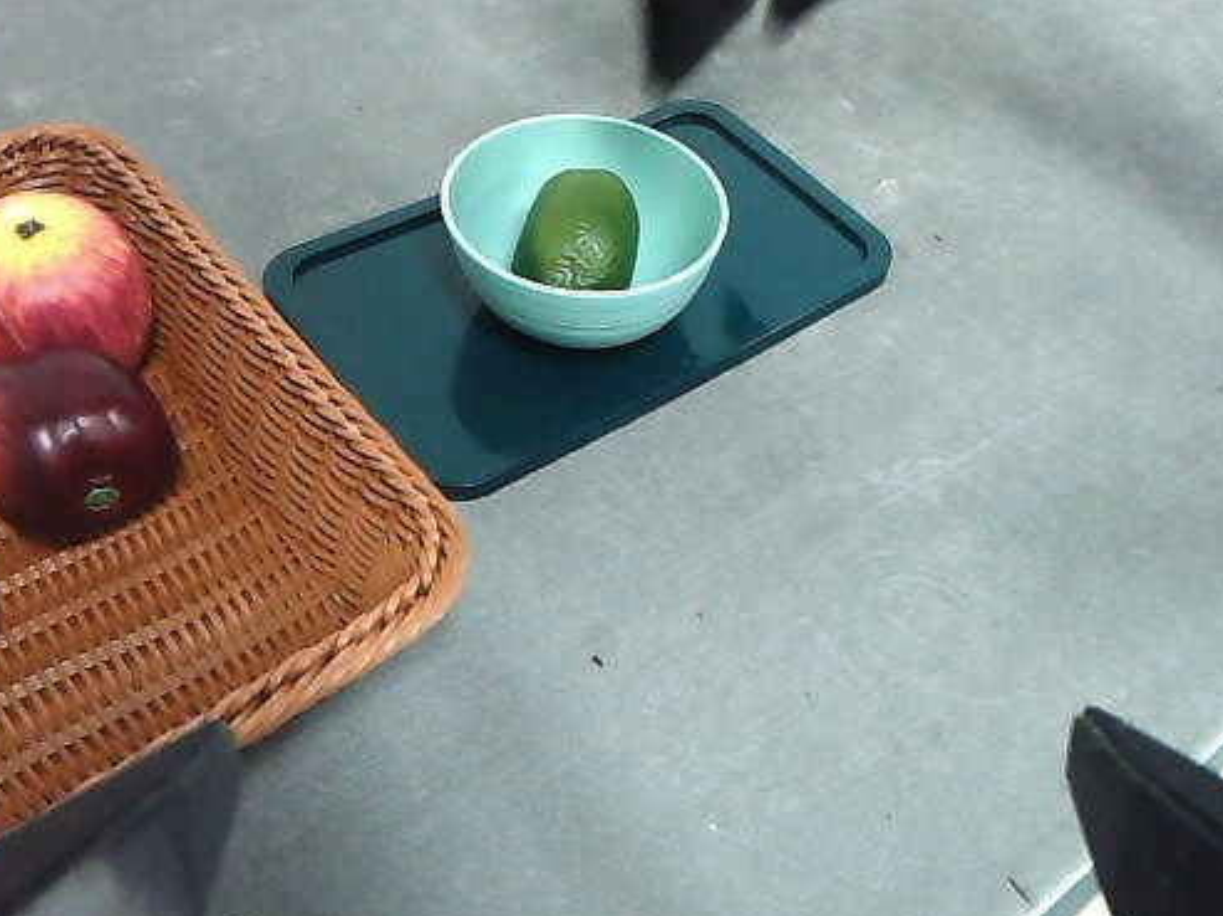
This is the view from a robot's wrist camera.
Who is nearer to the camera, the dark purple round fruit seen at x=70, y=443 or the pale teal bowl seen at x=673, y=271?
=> dark purple round fruit
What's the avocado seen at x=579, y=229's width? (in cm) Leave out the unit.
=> 4.8
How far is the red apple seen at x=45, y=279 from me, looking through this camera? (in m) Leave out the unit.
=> 0.393
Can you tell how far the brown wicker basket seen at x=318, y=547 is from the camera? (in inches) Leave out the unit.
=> 15.9
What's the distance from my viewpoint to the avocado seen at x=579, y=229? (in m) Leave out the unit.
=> 0.475
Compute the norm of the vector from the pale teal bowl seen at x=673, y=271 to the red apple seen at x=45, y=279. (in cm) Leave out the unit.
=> 24.2
